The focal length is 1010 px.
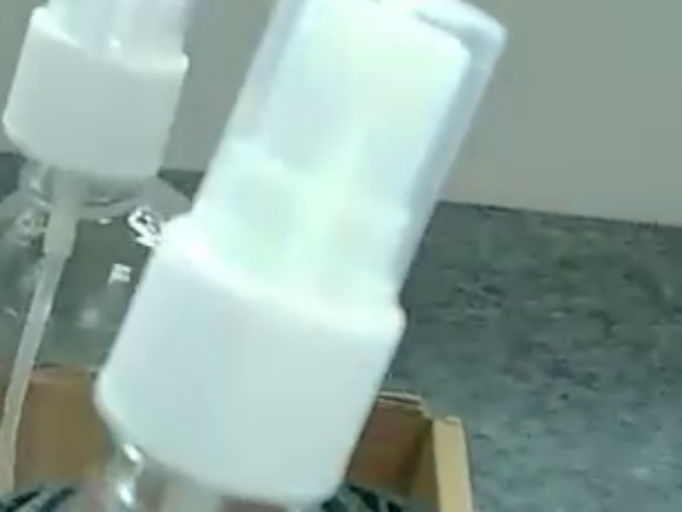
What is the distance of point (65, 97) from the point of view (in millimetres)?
131

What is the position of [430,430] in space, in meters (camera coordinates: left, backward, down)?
(-0.017, -0.198, 0.034)

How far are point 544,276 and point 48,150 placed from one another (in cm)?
22.0

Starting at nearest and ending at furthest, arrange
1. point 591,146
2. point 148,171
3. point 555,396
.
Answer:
point 148,171, point 555,396, point 591,146

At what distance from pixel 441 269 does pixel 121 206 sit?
0.195m

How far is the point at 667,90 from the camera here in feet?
1.114

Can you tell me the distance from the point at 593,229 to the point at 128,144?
0.819ft

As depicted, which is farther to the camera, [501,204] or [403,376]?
[501,204]

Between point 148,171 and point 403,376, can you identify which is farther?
point 403,376

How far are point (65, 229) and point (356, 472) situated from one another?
0.090 metres

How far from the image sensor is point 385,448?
0.203 m

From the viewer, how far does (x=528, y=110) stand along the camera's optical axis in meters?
0.347

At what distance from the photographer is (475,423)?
262mm

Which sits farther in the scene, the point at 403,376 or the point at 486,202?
the point at 486,202

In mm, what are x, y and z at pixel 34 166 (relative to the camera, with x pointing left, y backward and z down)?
(43, -139, -13)

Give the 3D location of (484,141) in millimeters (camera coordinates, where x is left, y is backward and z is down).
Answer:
(-48, -354, -39)

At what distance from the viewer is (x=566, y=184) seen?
359 mm

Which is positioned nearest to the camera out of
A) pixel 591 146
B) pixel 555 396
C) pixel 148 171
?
pixel 148 171

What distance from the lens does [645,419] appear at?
0.270 meters

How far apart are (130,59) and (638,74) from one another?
243 millimetres

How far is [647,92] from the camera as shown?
13.41 inches

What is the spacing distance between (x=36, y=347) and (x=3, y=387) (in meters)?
0.012

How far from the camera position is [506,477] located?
0.246 metres
